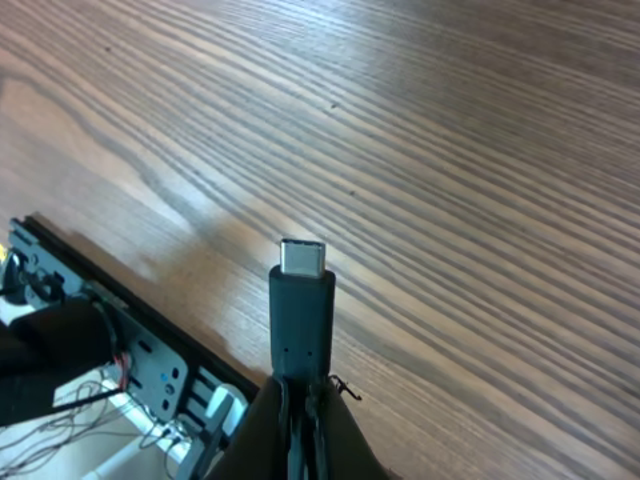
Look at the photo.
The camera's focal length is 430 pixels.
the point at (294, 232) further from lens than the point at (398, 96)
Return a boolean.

true

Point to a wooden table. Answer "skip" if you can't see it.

(504, 159)

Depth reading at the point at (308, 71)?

264 mm

